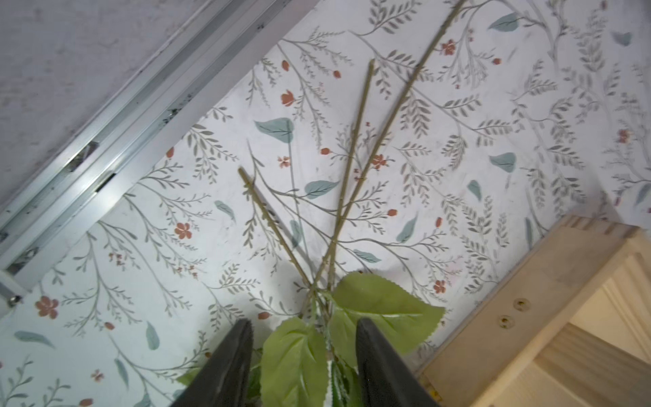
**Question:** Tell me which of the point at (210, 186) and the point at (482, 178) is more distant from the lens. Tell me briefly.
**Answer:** The point at (482, 178) sits farther back.

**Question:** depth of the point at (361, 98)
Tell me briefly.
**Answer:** About 19.9 cm.

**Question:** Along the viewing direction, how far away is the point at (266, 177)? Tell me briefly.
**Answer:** It's 19.7 cm away.

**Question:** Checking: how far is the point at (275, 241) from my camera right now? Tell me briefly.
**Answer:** It's 20.4 cm away.

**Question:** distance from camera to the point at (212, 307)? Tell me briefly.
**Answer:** 20.5 cm.

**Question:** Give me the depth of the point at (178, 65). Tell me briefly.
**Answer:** Roughly 19.2 cm.

